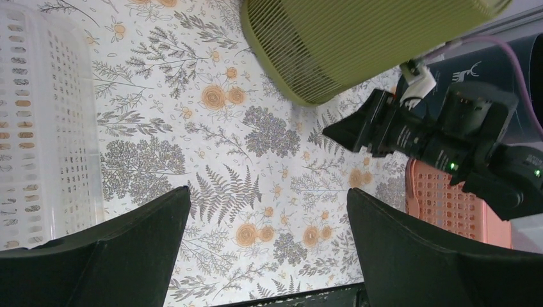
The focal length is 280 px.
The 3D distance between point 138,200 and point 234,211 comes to 0.149 m.
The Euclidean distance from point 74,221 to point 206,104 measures 0.237 m.
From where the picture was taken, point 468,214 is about 0.614 m away.
